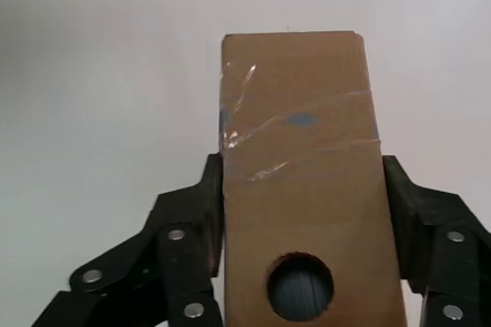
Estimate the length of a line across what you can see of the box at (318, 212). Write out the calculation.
Actual size ~ 4.8 cm
Endpoints: (226, 215), (388, 211)
Apparent size = sqrt((388 - 226)**2 + (215 - 211)**2) = 162 px
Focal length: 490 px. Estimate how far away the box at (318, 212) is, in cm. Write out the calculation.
Depth = focal length * actual size / apparent size = 490 * 4.8 / 162 = 14.5 cm
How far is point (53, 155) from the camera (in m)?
0.393
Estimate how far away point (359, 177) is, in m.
0.149
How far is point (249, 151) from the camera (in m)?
0.151
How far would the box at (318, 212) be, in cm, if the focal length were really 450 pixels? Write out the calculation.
Depth = focal length * actual size / apparent size = 450 * 4.8 / 162 = 13.3 cm
